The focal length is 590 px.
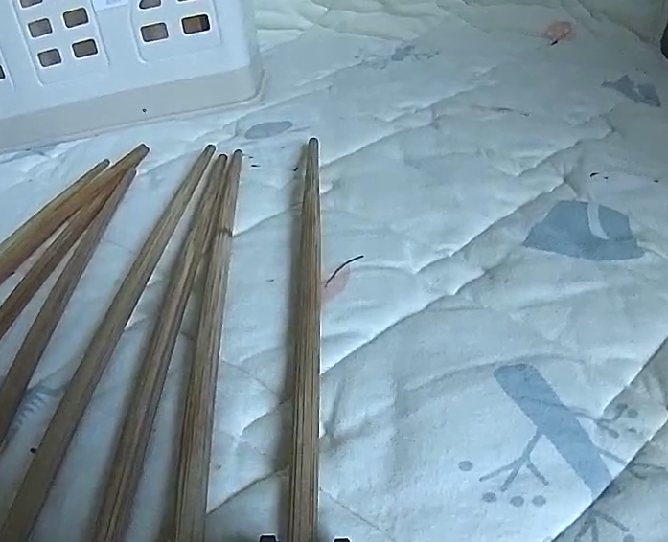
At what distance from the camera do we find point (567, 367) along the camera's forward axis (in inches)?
6.08

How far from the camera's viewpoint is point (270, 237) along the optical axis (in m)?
0.21

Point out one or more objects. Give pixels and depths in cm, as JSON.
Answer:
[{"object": "utensil holder", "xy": [98, 27], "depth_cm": 28.0}, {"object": "single chopstick", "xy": [306, 372], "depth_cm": 15.7}, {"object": "quilted cloth", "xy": [634, 333], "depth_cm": 16.3}]

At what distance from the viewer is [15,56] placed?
286 millimetres

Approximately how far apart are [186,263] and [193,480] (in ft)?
0.28

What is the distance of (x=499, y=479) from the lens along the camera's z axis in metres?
0.13

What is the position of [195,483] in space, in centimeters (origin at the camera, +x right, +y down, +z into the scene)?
(-3.3, 5.0, 13.2)

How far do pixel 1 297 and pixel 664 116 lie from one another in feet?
1.12

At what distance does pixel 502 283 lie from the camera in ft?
0.60

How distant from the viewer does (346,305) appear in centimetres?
18.0

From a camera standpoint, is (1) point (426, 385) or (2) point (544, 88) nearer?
(1) point (426, 385)

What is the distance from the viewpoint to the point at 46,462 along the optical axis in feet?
0.46

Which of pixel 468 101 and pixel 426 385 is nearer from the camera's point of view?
pixel 426 385

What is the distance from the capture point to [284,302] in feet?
0.60

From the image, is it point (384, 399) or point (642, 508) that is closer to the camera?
point (642, 508)

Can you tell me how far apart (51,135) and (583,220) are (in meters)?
0.29

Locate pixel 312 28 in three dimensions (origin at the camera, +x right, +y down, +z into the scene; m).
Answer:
(-0.013, -0.182, 0.413)
